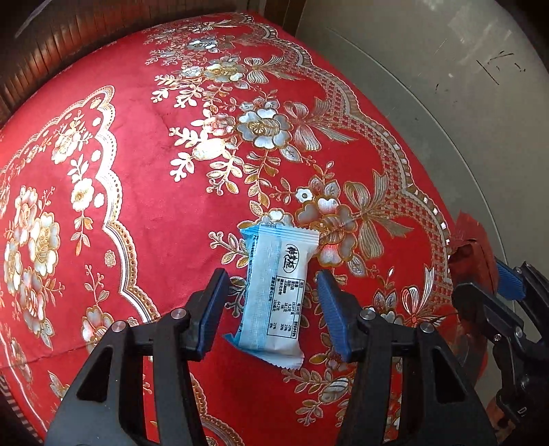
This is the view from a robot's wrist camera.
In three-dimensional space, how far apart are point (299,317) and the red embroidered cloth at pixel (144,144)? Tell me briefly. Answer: Approximately 18cm.
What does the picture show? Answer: Black gripper fingers are positioned on either side of a small white-and-blue packet lying on a red floral tablecloth.
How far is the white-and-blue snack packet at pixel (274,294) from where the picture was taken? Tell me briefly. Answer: Estimated at 11cm.
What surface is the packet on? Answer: A table with a red cover
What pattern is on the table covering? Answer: It has gold and white flowers and leaves with scalloped, lace-like borders.
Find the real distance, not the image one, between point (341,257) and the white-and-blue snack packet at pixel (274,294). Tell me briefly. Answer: My estimate is 7cm.
